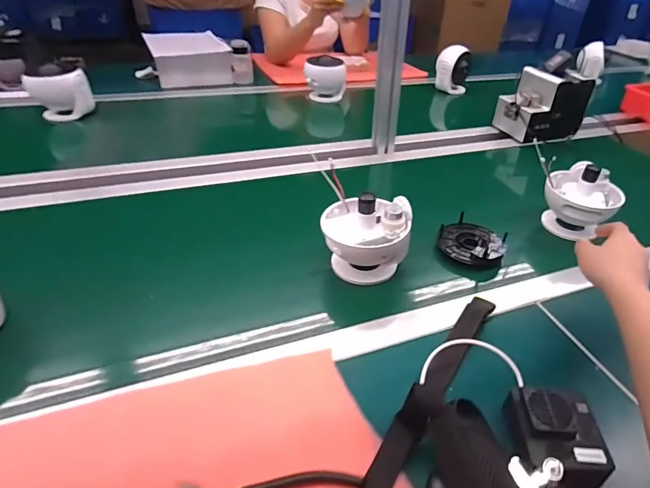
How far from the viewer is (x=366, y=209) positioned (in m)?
0.529

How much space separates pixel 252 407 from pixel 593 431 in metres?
0.319

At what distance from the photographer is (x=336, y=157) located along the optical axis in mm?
924

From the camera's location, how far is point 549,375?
1.462ft

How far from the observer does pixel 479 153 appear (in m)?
1.011

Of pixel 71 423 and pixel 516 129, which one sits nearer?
pixel 71 423

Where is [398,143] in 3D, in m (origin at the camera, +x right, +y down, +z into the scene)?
(0.173, -0.233, 0.925)

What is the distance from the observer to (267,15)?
1.431 metres

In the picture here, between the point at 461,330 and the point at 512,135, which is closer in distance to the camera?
the point at 461,330

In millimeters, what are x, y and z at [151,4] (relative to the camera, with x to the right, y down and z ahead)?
(-983, -1387, 2453)

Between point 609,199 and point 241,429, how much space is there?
62.7cm

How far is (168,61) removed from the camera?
46.12 inches

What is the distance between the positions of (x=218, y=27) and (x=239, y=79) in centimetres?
156.4

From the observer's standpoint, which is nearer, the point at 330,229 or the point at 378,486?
the point at 378,486

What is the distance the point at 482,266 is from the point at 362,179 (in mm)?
457

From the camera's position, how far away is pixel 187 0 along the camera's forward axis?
2291mm

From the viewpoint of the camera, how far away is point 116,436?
0.380 m

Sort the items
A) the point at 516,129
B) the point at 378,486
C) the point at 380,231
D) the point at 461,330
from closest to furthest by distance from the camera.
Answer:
the point at 378,486 → the point at 461,330 → the point at 380,231 → the point at 516,129

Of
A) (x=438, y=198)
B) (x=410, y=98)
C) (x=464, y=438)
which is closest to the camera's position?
(x=464, y=438)

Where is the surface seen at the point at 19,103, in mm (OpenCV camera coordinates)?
(-816, -383, 1197)

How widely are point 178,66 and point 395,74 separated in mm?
691

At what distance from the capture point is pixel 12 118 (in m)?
1.213

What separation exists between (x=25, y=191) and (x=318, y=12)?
35.64 inches
